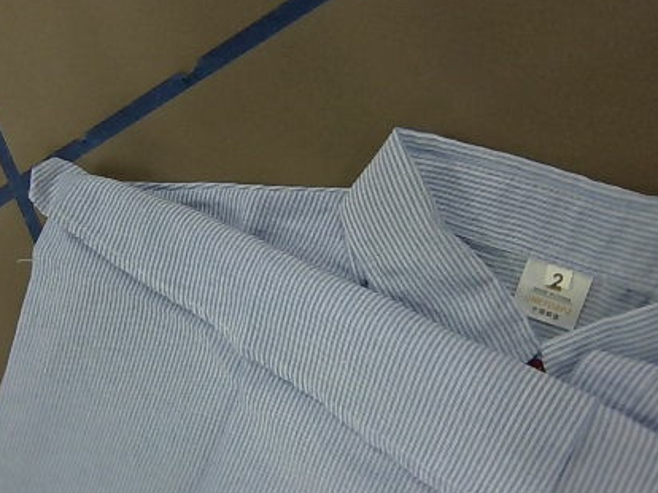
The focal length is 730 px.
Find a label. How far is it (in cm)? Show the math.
Location: (552, 291)
Opposite edges: (542, 322), (560, 266)
Size in the image = √((560 - 542)² + (322 - 266)²) = 59 px
Real size ≈ 2.3 cm
Depth = focal length · real size / size in the image = 730 · 2.3 / 59 = 28.5 cm
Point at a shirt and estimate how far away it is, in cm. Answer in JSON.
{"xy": [277, 427], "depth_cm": 33.2}
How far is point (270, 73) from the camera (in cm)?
33.8
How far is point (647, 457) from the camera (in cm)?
26.5
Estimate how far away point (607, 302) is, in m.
0.28
